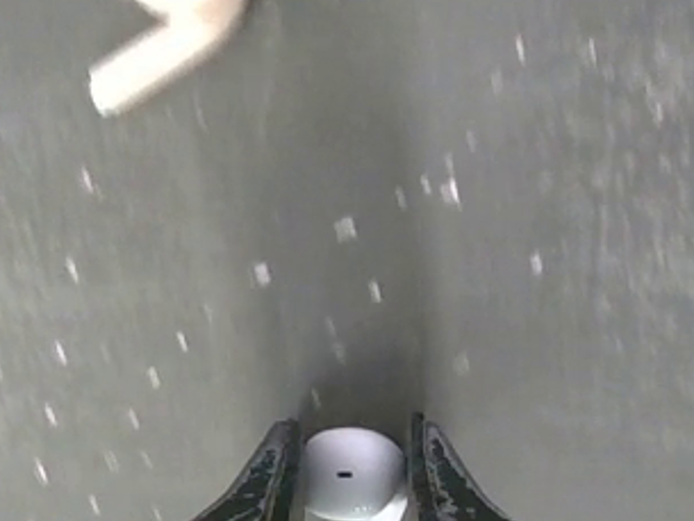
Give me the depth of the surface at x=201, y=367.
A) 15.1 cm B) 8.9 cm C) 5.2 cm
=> A
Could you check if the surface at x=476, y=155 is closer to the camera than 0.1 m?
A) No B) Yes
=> A
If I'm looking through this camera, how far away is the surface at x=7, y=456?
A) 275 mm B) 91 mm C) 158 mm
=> C
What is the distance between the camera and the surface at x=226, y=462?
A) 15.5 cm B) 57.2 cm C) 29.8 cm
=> A
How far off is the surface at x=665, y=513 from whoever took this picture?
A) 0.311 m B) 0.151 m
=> B
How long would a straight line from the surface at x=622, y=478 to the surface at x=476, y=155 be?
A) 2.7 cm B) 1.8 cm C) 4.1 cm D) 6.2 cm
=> D
